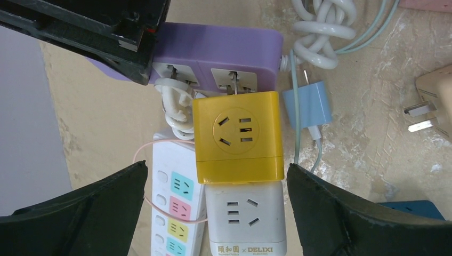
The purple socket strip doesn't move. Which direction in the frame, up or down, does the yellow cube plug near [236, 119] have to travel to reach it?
Up.
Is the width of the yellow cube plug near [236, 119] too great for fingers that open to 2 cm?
Yes.
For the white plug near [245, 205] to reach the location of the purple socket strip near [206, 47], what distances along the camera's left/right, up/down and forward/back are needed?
2.6 cm to the left, 10.4 cm up and 0.7 cm forward.
